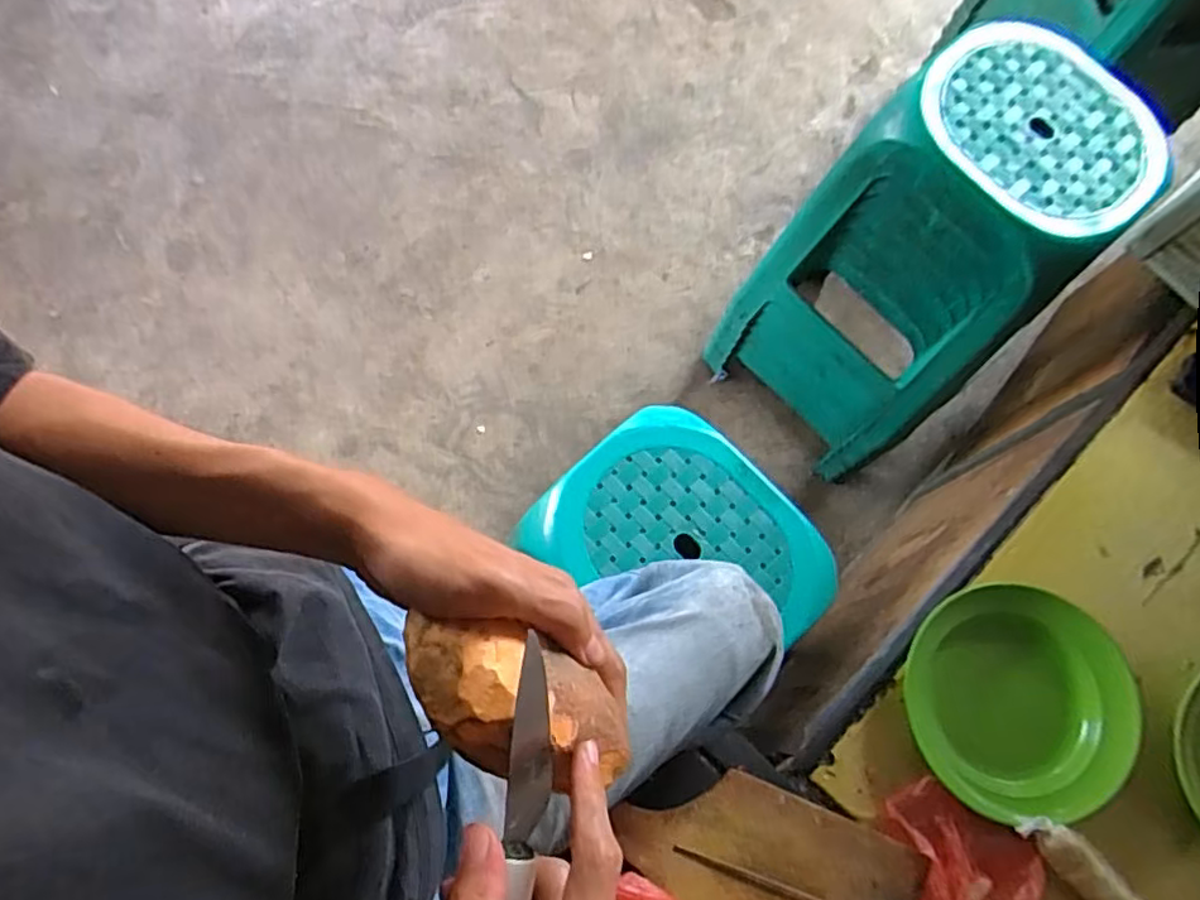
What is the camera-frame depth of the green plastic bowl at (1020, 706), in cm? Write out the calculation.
Opposite edges: (1020, 586), (1020, 830)
True span across the line of sight ≈ 22.4 cm
Span in the image = 830 - 586 = 244 px
Focal length ≈ 750 px
Depth = focal length × true span / span in the image = 750 × 22.4 / 244 = 68.9 cm
